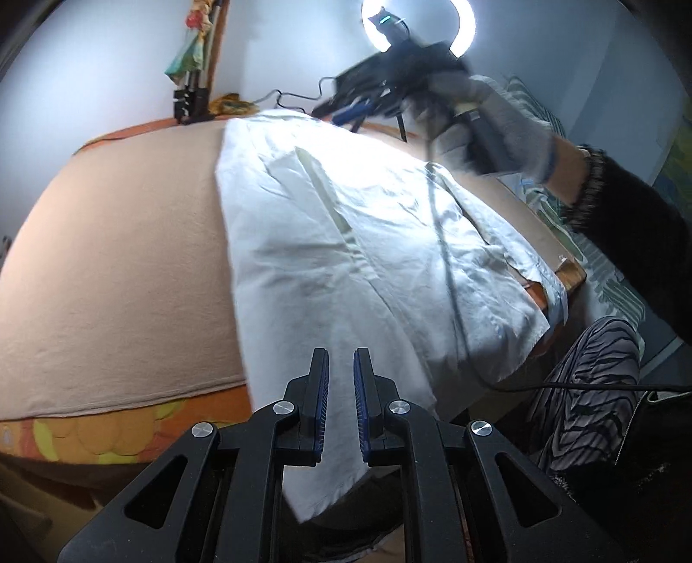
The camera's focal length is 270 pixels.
(1) Need the farther of the point at (x=296, y=394) and the point at (x=521, y=92) from the camera.
Solution: the point at (x=521, y=92)
(2) Compare the depth of the point at (x=519, y=154) and the point at (x=141, y=383). Which is farther?
Solution: the point at (x=519, y=154)
(3) what is distance of the point at (x=232, y=274) to the camera
Answer in centimeters.
Solution: 19.4 cm
(4) How far into the scene is the point at (x=323, y=242), counting from the camera, in centimeters?
Solution: 22.0 cm
